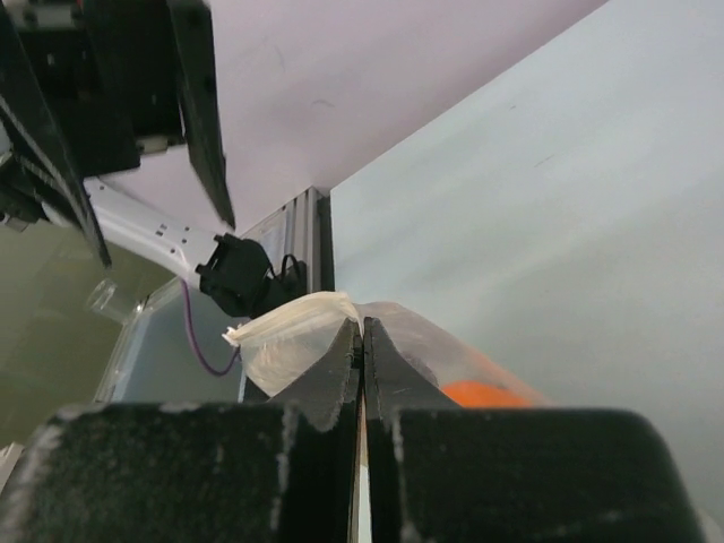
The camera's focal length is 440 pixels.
1. Which of the spot at <552, 225> or the spot at <622, 363> is the shorter distance from the camera? Tell me briefly.
Going with the spot at <622, 363>.
2. Are the camera and the spot at <535, 166> less than 80 centimetres apart? Reply YES or NO.
YES.
3. Relative to the camera, is the spot at <300, 161> farther off than the spot at <386, 209>? Reply YES or NO.
YES.
4. depth from camera for the spot at <369, 369>
A rough figure will do. Answer in a sentence.
I'd estimate 10 centimetres.
5. Q: distance between the spot at <622, 363> and the spot at <535, 166>? A rough figure will do. Tell me briefly.
approx 27 centimetres
6. I'm wondering how far the spot at <369, 369> is from the spot at <552, 225>. A rough figure will do. Tell me briefly.
~41 centimetres
